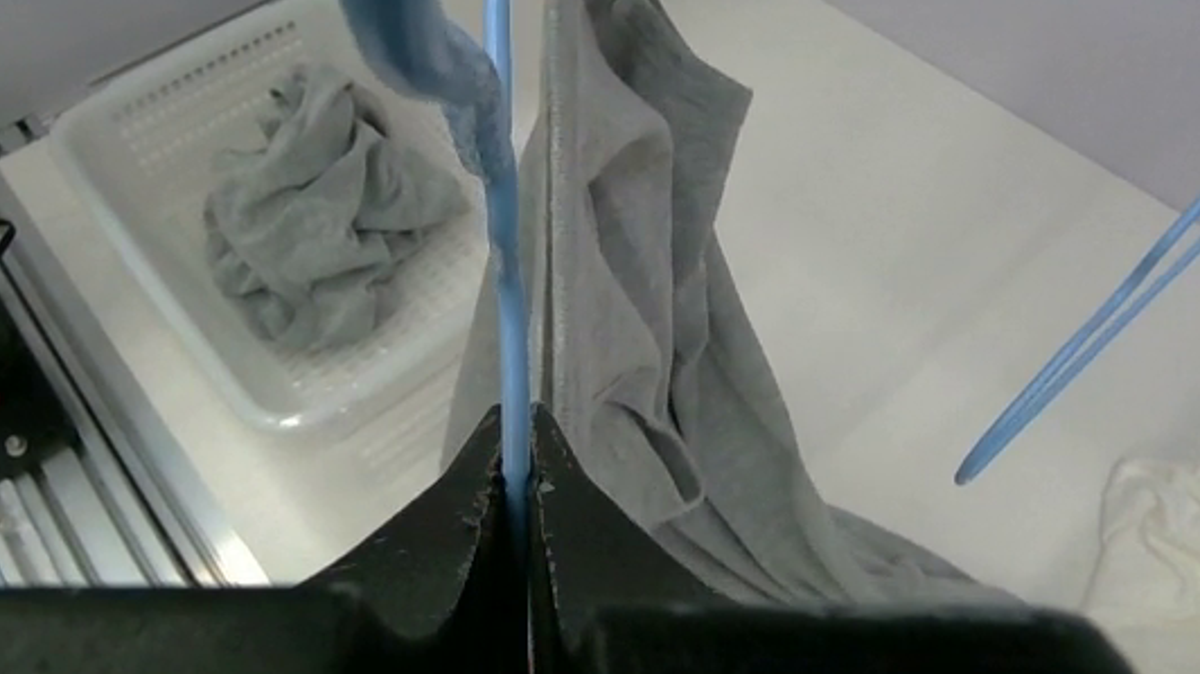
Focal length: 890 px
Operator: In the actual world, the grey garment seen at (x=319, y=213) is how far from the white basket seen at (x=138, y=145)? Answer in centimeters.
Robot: 20.8 cm
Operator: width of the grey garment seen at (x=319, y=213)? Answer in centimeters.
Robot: 16.6 cm
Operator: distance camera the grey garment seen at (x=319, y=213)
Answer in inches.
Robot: 23.1 in
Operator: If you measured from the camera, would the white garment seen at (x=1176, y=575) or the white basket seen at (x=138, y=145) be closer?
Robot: the white garment
